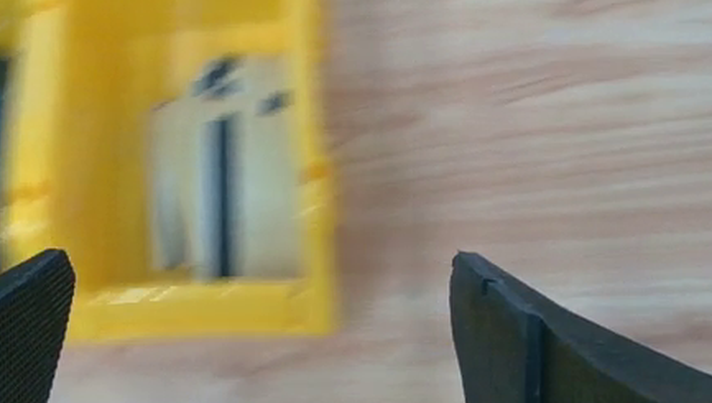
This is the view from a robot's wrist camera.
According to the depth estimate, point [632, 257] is 13.1 in from the camera.
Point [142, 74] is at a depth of 14.5 in.
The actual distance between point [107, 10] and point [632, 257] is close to 11.0 in.
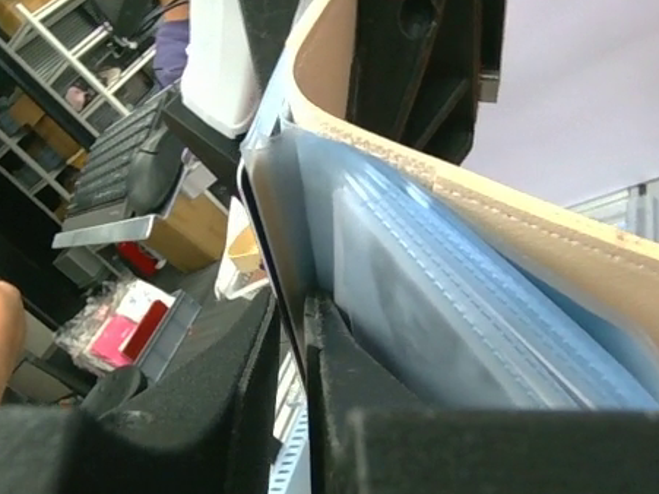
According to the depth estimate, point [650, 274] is 3.4 in from the camera.
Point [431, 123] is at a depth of 6.5 in.
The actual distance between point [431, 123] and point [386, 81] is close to 1.0 in.
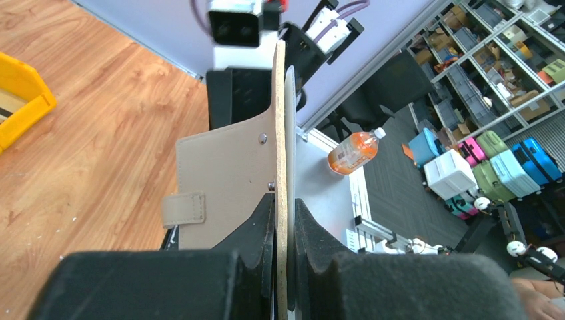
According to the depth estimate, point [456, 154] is 148.4 in from the camera.
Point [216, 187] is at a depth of 7.3 in.
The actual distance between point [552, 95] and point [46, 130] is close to 204.0 in.
